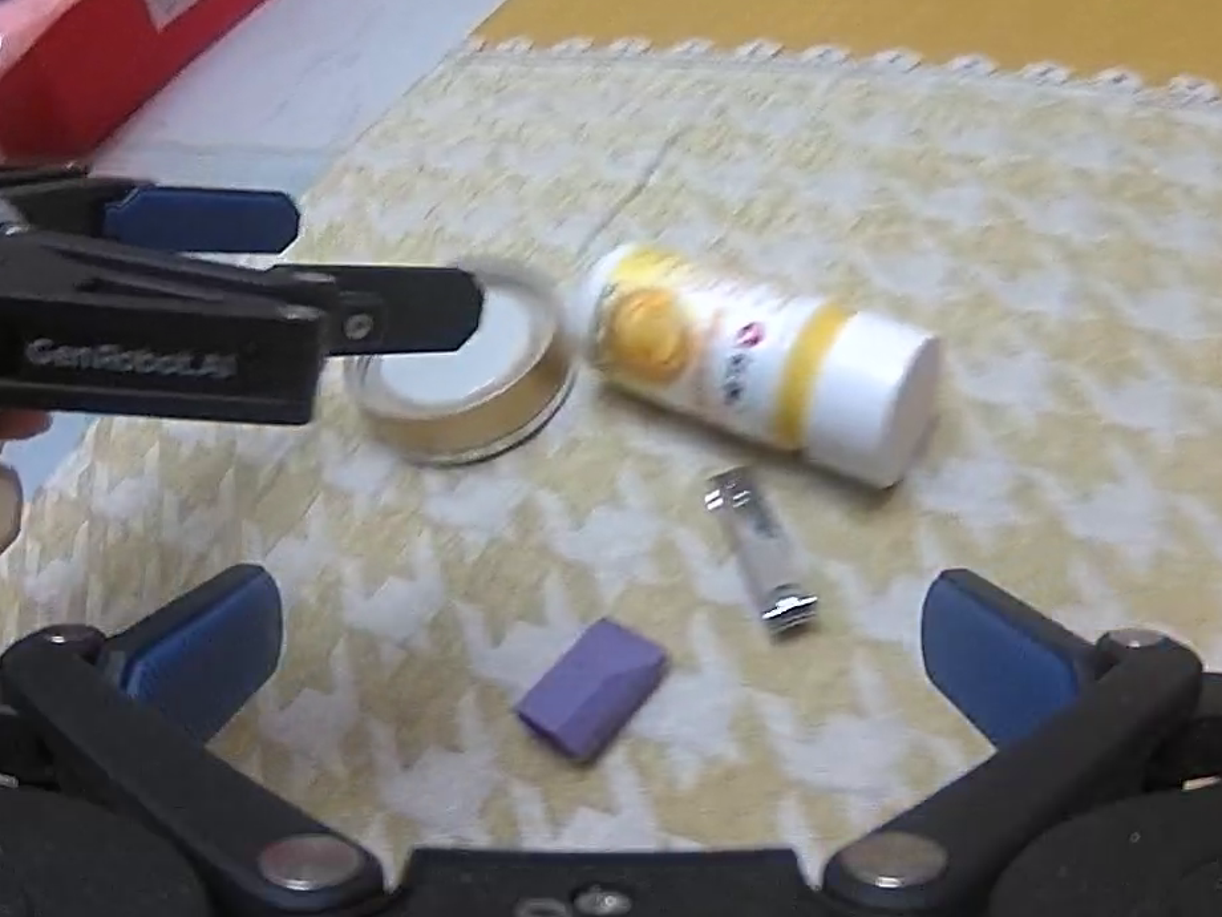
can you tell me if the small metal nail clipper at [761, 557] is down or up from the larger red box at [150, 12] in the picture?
down

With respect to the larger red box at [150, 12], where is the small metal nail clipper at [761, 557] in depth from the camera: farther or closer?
closer

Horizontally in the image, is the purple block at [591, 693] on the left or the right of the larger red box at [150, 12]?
right

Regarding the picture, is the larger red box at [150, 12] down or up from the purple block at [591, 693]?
up

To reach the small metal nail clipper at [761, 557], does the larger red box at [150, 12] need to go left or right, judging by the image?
right

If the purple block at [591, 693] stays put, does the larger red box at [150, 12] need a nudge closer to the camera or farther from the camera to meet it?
closer

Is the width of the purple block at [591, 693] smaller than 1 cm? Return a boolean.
False

